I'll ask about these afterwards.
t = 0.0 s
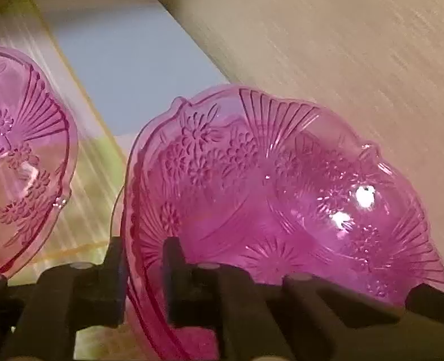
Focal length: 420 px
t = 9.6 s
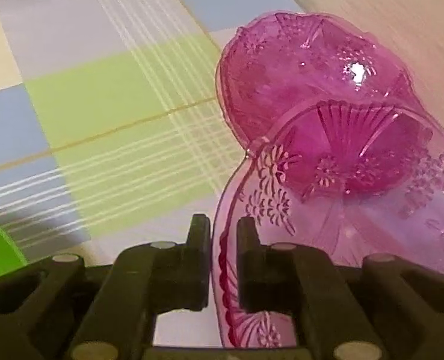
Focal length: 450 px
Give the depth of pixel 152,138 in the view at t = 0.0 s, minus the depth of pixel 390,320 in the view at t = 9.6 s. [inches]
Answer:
4.1 inches.
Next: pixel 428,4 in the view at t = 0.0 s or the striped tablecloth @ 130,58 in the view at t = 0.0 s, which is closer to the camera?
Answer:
Pixel 428,4 in the view at t = 0.0 s.
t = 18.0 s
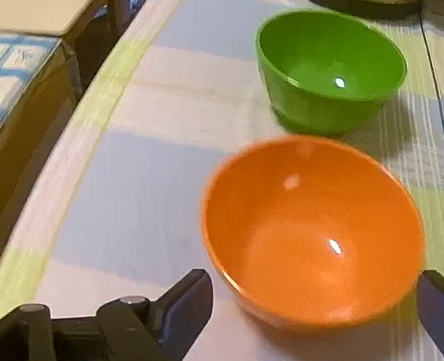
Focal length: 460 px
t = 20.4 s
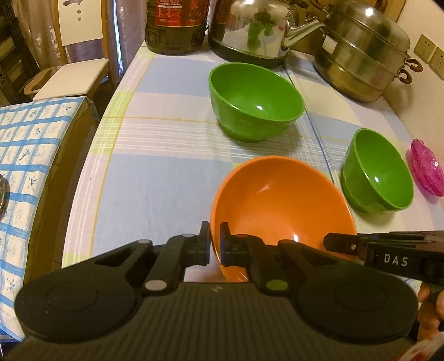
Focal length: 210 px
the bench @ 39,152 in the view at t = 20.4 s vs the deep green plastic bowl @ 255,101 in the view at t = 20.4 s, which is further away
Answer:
The bench.
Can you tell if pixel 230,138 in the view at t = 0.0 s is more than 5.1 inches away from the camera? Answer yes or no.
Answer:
Yes.
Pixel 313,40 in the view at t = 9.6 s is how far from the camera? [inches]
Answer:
15.1 inches.
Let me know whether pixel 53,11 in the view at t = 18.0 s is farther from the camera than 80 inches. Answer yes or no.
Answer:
No.
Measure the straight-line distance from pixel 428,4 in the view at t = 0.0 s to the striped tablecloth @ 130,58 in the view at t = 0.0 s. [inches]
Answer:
8.7 inches.
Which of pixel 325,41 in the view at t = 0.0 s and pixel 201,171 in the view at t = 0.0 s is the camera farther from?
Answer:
Pixel 325,41 in the view at t = 0.0 s.
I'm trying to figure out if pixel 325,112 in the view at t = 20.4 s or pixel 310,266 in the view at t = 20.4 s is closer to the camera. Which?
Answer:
Pixel 310,266 in the view at t = 20.4 s.
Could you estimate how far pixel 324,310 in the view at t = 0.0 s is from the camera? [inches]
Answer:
3.3 inches.
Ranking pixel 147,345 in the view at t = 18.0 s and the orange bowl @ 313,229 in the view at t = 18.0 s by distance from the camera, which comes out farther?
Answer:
The orange bowl @ 313,229 in the view at t = 18.0 s.
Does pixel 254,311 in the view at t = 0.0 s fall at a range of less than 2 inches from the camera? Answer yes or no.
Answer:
No.
